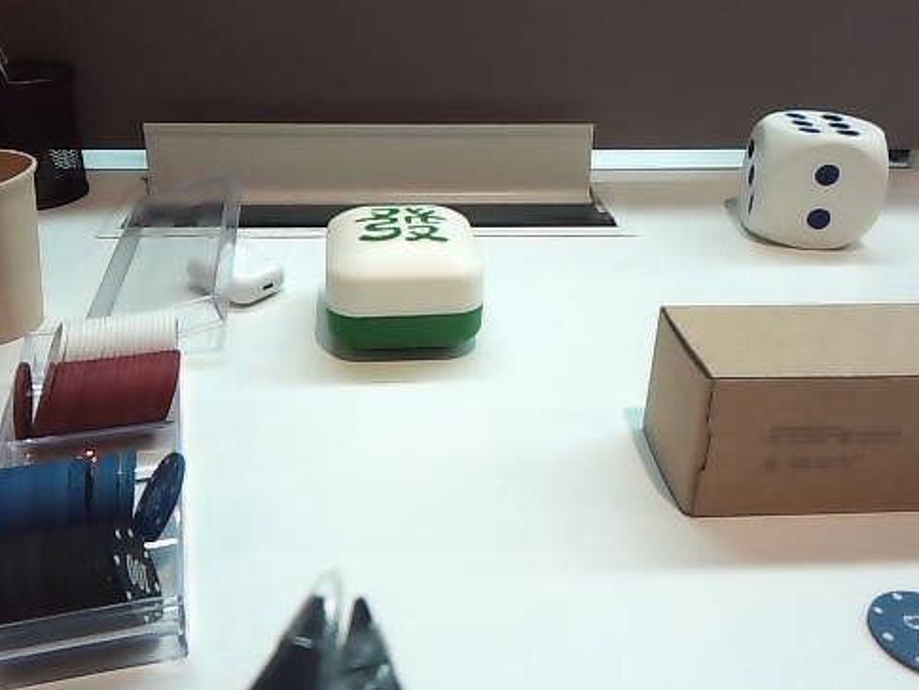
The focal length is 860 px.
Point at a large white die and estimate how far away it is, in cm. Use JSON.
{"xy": [815, 167], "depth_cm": 59.5}
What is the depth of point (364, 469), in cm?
38.9
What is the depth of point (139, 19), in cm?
69.9
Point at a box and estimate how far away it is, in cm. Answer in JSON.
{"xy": [783, 408], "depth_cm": 34.0}
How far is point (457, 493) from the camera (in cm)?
37.4
